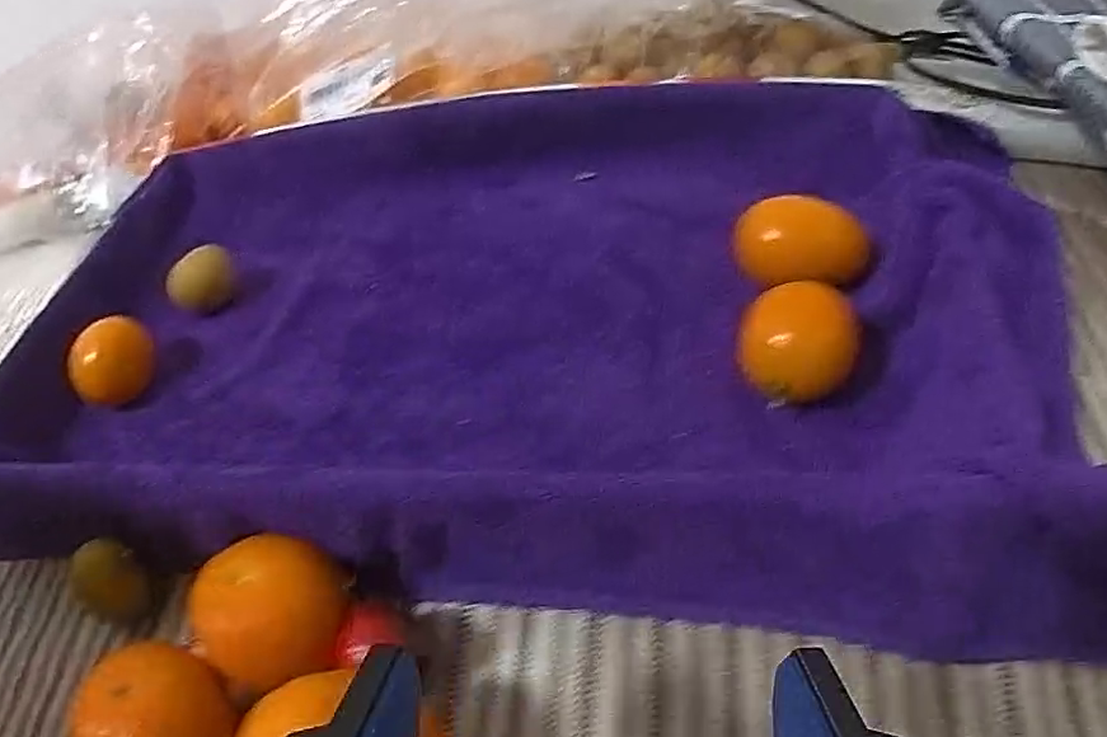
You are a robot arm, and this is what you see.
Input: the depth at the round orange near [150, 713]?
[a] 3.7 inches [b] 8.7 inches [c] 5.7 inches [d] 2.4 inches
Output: c
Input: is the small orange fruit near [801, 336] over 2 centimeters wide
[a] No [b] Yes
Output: b
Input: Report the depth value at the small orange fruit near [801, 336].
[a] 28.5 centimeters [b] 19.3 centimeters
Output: b
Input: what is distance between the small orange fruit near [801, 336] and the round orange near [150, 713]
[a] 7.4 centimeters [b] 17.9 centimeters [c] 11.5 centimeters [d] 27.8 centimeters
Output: b
